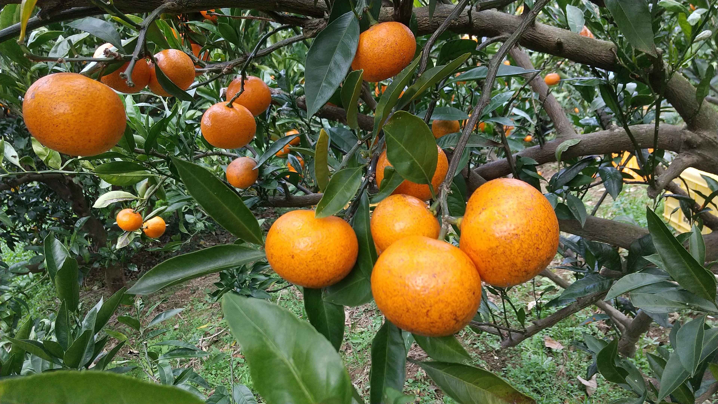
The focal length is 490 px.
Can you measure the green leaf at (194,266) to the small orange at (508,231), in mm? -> 207 mm.
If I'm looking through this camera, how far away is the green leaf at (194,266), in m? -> 0.333 m.
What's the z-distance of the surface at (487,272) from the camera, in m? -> 0.303 m.
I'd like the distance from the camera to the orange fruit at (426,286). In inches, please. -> 10.9 in.
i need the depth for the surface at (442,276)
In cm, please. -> 27.7 cm.
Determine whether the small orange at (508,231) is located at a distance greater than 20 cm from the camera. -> Yep.
